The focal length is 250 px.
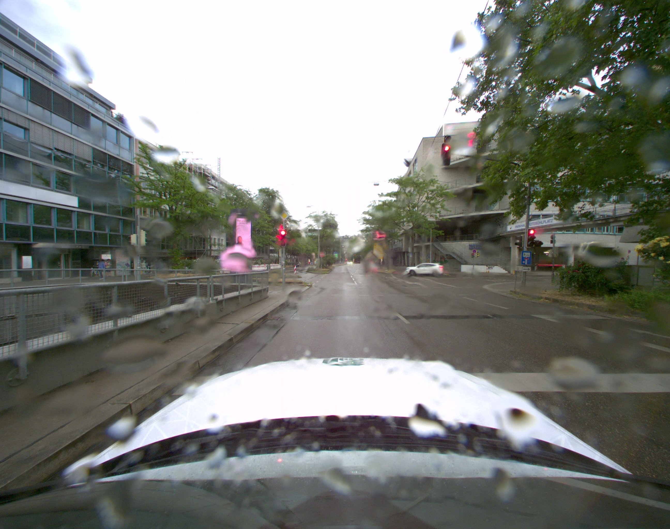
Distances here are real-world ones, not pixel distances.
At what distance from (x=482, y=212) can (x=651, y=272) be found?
32.7 m

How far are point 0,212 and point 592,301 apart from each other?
33239 mm

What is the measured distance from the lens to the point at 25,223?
61.2ft

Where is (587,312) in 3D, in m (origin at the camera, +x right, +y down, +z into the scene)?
(7.55, 1.48, 7.65)

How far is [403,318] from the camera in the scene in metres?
6.95

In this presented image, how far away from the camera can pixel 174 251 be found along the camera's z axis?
1110 inches

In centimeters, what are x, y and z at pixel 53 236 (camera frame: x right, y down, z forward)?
(-2333, -211, 2043)

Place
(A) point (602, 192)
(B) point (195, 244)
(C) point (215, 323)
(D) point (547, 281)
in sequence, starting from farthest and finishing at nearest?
(B) point (195, 244), (D) point (547, 281), (A) point (602, 192), (C) point (215, 323)

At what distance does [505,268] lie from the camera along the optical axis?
112 feet

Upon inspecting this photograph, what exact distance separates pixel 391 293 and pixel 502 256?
3184 cm

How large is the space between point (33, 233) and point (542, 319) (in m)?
31.5

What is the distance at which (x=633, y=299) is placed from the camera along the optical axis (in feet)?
24.0

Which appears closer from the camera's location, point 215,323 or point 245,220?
point 215,323

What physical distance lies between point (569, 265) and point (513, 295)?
2424 millimetres

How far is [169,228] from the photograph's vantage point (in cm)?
2768

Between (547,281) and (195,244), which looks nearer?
(547,281)

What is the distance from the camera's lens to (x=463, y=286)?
648 inches

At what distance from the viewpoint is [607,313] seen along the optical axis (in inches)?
289

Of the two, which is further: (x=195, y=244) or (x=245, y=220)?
(x=195, y=244)

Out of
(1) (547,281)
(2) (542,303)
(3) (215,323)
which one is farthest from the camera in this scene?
(1) (547,281)

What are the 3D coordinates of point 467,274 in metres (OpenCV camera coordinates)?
(15.42, 1.42, 30.32)

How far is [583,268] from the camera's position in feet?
32.1

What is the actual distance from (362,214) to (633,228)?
3244 cm
